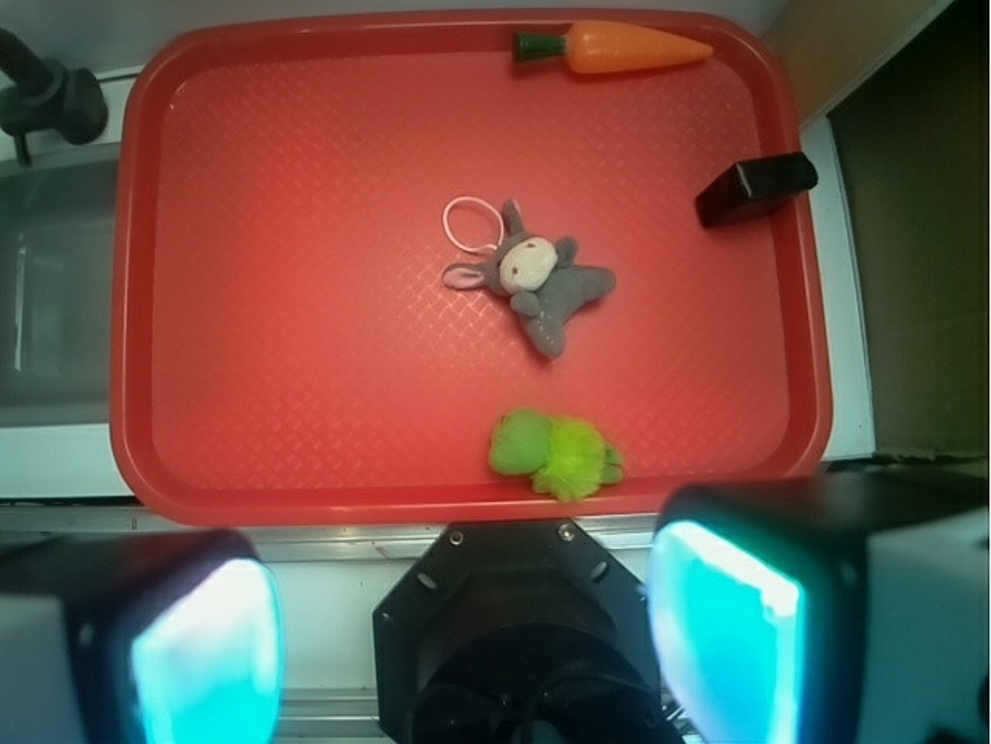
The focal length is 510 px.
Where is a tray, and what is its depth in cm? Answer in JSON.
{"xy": [312, 310], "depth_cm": 30.0}
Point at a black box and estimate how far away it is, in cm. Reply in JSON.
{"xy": [754, 189], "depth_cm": 26.8}
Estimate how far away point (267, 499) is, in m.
0.28
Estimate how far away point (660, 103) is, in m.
0.32
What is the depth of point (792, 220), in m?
0.30
